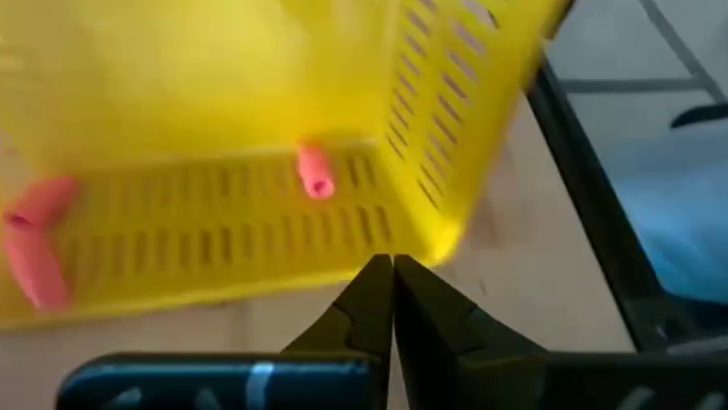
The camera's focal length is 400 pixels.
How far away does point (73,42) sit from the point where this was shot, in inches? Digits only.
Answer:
4.8
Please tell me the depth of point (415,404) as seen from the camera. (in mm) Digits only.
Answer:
82
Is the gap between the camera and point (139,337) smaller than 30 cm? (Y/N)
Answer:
Y
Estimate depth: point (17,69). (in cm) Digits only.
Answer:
12.3
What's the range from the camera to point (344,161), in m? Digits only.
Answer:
0.162
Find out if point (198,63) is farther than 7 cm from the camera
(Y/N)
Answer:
Y
